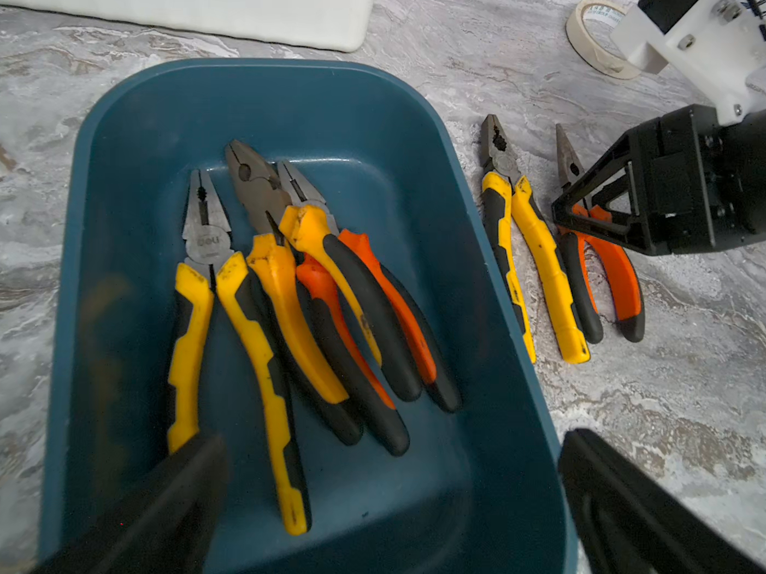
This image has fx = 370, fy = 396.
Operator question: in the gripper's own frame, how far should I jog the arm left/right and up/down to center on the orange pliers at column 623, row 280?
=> right by 15.3 cm, down by 4.2 cm
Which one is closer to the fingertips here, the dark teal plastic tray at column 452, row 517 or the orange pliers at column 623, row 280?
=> dark teal plastic tray
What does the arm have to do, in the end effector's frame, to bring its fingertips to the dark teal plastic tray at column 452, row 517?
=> right by 2.7 cm, down by 9.9 cm, forward by 3.9 cm
